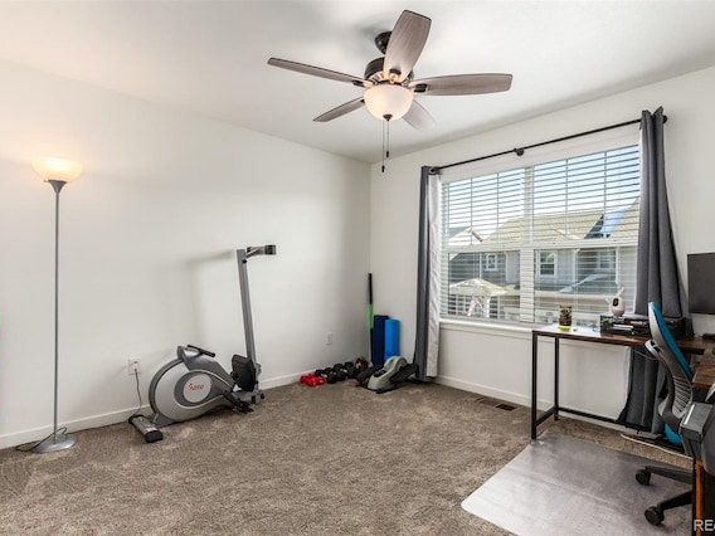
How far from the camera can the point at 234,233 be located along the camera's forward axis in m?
3.64

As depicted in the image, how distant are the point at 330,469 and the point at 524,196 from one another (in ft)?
9.11

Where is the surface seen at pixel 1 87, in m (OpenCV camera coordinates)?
(-2.32, -1.18, 2.58)

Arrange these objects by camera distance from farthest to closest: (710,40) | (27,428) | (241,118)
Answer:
(241,118)
(27,428)
(710,40)

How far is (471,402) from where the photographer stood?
3428mm

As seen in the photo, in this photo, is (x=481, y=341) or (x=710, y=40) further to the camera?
(x=481, y=341)

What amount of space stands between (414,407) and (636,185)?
2.49 m

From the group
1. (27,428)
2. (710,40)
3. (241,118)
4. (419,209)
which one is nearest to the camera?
(710,40)

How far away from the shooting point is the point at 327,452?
2489mm

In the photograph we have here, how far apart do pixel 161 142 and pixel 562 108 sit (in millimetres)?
3352

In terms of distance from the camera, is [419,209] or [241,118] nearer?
[241,118]

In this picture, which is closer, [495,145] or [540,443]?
[540,443]

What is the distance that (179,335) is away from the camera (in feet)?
10.9

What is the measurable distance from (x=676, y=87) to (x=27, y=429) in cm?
503

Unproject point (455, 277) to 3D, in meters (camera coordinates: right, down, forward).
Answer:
(1.06, 0.10, 4.06)

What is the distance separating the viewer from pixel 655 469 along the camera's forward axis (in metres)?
1.95

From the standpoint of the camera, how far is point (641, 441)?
2.52 metres

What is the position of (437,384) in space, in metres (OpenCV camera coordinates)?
(0.85, 1.23, 3.99)

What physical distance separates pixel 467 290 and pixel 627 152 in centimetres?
182

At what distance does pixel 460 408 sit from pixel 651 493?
1474 mm

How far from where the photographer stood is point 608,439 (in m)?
2.61

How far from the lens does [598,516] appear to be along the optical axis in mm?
1792

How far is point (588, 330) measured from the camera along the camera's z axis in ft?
8.57
